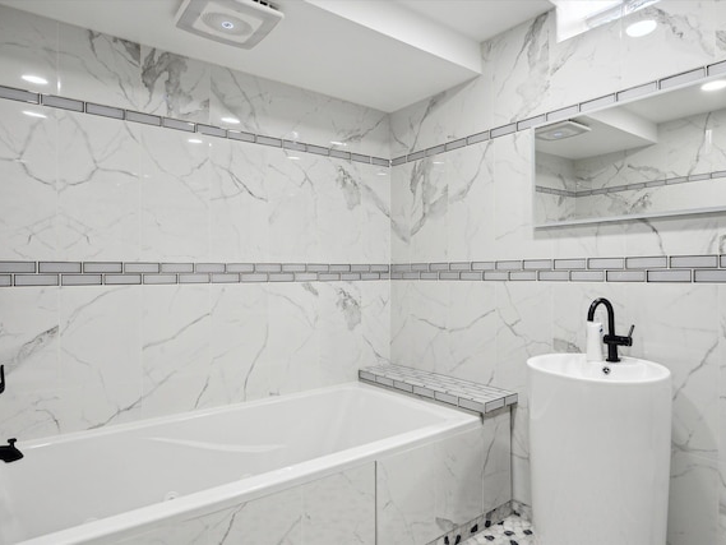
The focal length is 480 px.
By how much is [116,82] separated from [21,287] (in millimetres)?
957

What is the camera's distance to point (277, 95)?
2589 mm

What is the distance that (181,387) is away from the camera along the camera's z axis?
226cm

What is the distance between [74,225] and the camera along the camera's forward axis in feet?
6.55

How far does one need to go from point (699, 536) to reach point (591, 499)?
54 centimetres

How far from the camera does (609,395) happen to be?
1.54 m

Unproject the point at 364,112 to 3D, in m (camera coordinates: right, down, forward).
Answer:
(0.01, -0.99, 2.97)

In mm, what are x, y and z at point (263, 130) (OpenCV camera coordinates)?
(-524, -746, 2531)

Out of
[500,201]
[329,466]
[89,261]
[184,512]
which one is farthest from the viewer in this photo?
[500,201]

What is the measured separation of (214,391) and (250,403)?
19 centimetres

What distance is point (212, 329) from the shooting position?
2.34 m

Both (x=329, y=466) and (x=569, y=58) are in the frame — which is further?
(x=569, y=58)

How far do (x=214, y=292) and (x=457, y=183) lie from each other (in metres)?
1.41

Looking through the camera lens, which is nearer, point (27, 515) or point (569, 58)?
point (27, 515)

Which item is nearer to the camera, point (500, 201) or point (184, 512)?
point (184, 512)

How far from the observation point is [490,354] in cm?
247

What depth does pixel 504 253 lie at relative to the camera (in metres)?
2.41

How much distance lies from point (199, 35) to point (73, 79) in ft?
1.82

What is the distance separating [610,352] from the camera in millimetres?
1875

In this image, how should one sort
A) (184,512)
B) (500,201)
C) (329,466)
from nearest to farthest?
(184,512)
(329,466)
(500,201)

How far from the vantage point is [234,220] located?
2.42 meters

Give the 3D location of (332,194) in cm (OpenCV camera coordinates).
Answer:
(-18, -45, 280)

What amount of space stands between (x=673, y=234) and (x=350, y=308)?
1679 mm
